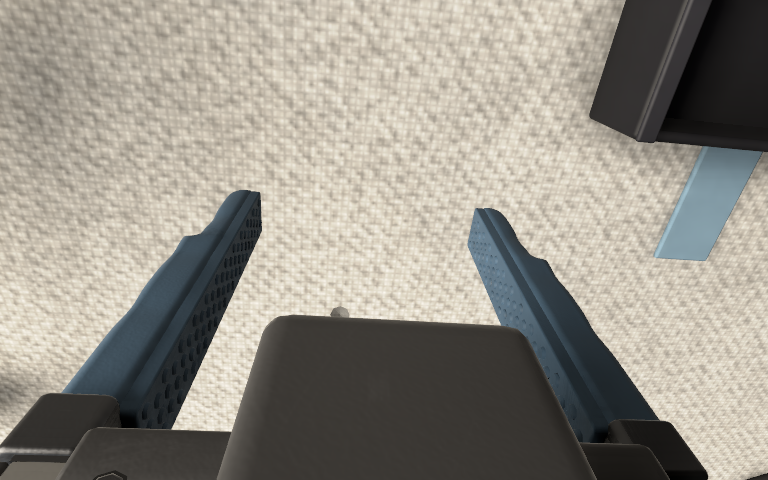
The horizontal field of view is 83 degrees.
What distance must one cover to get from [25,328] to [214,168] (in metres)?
0.189

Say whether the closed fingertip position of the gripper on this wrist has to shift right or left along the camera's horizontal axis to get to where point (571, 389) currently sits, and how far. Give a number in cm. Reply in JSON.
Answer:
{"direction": "right", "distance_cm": 4.5}

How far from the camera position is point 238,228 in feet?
0.440

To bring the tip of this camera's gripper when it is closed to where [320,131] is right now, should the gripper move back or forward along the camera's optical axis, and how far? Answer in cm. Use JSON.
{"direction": "forward", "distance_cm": 8.5}

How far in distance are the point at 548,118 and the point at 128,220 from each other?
26.5cm

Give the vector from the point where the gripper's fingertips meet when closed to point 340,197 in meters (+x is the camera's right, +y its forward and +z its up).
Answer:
(-0.021, 0.105, 0.019)

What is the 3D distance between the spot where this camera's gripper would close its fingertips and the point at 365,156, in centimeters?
10.3

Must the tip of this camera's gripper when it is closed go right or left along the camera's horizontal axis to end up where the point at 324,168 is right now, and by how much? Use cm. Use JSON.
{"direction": "left", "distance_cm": 3.0}

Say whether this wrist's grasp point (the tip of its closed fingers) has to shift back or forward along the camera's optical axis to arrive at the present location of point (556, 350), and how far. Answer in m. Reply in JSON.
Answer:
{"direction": "back", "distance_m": 0.070}

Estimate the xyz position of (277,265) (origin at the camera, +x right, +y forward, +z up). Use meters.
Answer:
(-0.072, 0.294, -0.017)

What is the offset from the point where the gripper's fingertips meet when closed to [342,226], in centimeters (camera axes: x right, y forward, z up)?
(-2.1, 11.5, 0.1)

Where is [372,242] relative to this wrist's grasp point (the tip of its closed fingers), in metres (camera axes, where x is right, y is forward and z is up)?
(-0.002, 0.122, -0.010)

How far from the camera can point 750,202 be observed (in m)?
0.294

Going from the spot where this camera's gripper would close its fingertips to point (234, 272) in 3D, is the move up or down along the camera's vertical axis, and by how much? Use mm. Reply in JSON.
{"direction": "down", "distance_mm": 18}

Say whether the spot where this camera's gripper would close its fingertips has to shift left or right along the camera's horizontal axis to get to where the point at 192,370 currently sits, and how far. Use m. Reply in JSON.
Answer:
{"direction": "left", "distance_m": 0.038}

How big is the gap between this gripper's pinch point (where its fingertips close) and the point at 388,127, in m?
0.104

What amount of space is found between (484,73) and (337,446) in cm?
24.3

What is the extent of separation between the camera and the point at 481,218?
15.9 cm

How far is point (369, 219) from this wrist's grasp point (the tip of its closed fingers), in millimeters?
114

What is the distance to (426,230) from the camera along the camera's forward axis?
28.8 cm
